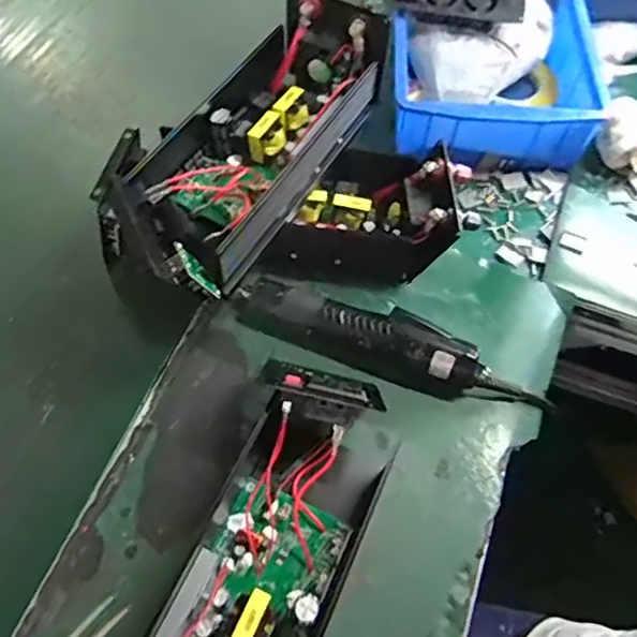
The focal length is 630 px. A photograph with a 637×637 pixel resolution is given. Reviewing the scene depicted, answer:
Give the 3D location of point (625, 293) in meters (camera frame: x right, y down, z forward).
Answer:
(0.285, -0.023, 0.585)

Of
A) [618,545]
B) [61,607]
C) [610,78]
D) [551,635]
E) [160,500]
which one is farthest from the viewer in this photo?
[618,545]

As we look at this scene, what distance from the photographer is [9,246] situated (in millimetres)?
1235

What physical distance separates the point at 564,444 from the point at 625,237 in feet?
2.406

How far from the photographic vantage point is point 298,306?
0.535 metres

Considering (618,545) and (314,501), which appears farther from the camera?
(618,545)

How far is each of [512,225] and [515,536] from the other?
0.763 m

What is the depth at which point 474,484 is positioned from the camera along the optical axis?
0.485 metres

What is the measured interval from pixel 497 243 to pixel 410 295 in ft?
0.350

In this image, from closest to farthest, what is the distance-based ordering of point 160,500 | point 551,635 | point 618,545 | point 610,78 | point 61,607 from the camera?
point 61,607 < point 160,500 < point 551,635 < point 610,78 < point 618,545

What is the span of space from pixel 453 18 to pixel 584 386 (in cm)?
76.7

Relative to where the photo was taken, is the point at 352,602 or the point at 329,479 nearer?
the point at 352,602

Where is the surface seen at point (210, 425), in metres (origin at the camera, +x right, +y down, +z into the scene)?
(-0.086, 0.085, 0.505)

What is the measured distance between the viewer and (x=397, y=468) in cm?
48.5

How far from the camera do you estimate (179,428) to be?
50.4cm

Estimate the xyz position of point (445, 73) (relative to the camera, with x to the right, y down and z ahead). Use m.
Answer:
(0.133, -0.257, 0.662)

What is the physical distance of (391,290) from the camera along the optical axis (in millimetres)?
575

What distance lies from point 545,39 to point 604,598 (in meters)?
0.932

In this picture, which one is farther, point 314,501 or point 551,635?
point 551,635

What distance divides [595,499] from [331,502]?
2.946ft

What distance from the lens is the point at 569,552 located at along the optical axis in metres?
1.152

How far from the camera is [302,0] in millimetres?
535

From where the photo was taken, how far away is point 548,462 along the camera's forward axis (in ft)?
4.033
